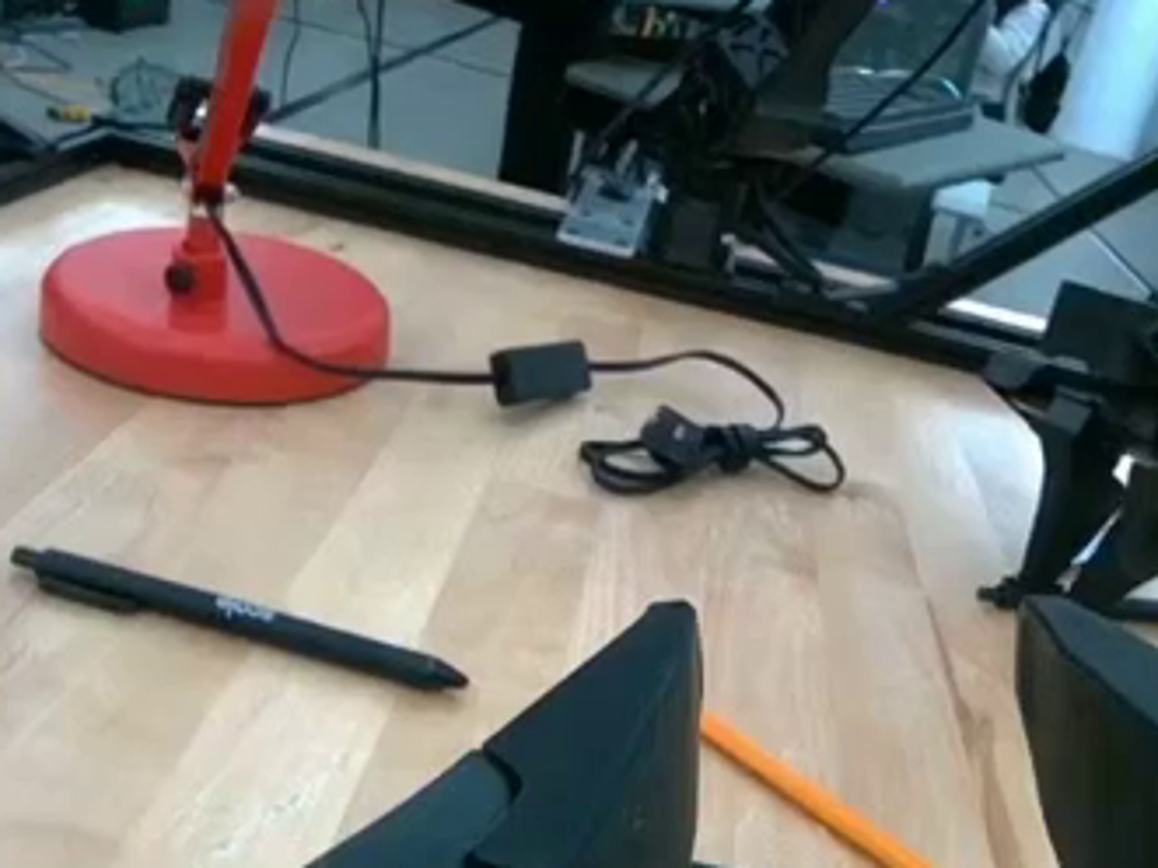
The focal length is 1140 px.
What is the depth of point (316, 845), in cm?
29.1
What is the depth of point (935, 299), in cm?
76.6
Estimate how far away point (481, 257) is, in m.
0.724
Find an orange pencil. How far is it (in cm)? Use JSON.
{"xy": [855, 824], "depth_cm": 34.2}
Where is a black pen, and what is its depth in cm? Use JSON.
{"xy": [78, 579], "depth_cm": 35.1}
